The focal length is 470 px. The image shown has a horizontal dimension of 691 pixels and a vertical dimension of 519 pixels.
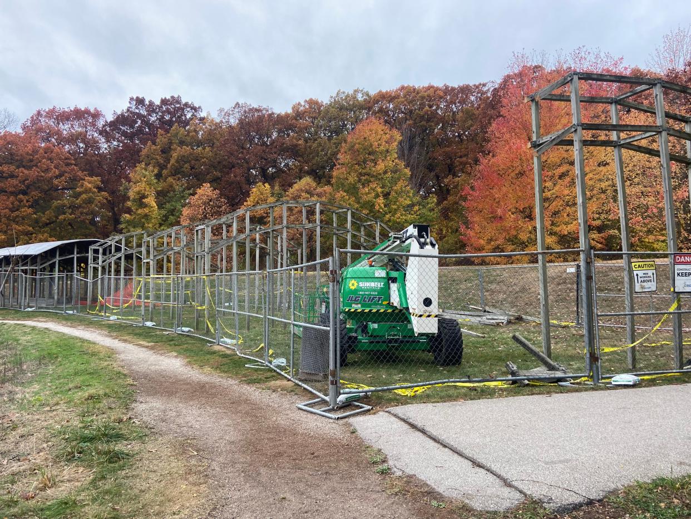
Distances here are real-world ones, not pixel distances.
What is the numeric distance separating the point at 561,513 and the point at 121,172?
180 ft

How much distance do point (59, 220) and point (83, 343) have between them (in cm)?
3371

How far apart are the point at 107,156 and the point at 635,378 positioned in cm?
5483

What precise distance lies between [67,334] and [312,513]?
1445 cm

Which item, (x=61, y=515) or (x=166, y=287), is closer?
(x=61, y=515)

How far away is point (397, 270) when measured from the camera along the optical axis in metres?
9.52

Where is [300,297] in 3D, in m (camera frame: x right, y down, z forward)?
(-1.15, 0.97, 12.04)

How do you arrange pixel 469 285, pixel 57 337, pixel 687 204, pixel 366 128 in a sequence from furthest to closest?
pixel 366 128
pixel 469 285
pixel 687 204
pixel 57 337

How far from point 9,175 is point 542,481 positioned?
47838mm

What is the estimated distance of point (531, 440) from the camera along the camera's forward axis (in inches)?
173

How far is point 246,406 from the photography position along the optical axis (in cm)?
626

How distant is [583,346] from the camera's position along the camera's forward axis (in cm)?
1060

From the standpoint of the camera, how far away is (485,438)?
4484 millimetres

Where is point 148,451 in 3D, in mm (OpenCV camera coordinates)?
(-1942, 1887, 4605)

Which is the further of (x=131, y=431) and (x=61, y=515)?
(x=131, y=431)

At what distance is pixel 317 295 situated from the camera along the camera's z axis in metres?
9.24

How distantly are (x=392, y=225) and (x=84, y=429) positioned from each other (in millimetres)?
26008

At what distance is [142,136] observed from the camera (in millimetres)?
52969

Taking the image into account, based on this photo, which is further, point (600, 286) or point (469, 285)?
point (469, 285)

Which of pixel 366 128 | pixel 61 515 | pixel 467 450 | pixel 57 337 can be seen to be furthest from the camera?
pixel 366 128

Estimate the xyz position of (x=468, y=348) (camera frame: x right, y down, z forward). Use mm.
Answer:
(2766, 2013, 10547)

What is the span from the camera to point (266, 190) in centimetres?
3522

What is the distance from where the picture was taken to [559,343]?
11.2 metres
